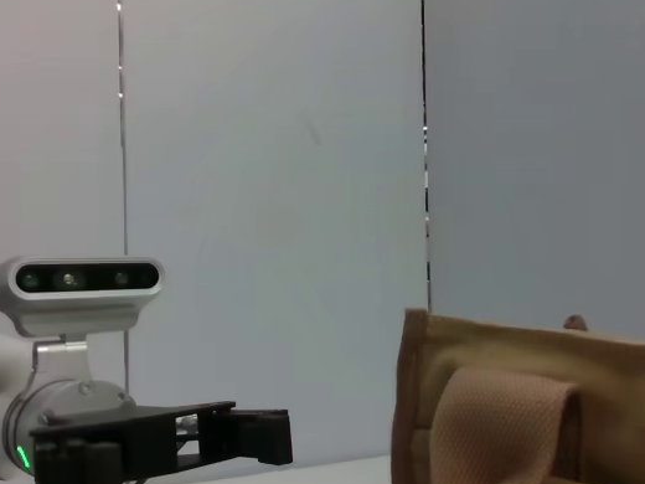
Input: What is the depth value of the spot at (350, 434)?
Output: 97.0 cm
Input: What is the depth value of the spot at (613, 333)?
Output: 72.6 cm
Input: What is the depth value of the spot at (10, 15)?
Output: 81.9 cm
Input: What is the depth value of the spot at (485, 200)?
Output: 91.1 cm
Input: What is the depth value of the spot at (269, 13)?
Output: 93.4 cm
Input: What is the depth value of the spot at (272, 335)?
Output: 93.1 cm
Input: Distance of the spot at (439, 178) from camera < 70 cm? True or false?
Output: false
